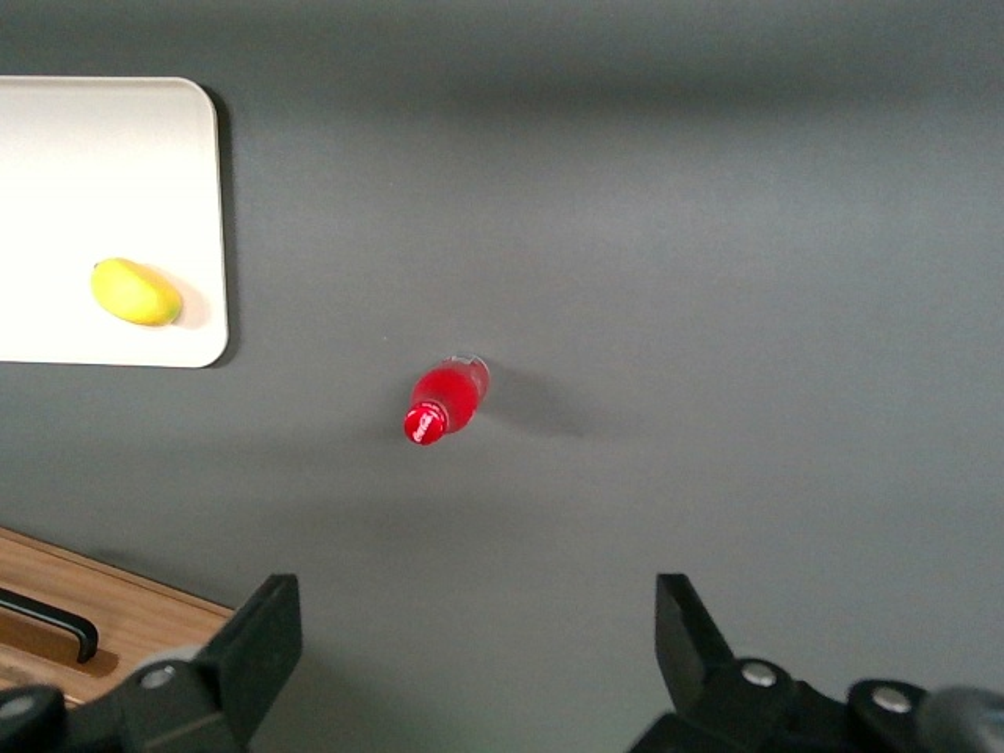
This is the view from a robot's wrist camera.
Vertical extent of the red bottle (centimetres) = 18.2
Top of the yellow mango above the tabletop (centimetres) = 4.2
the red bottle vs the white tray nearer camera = red bottle
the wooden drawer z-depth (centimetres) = 58.7
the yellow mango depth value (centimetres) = 54.6
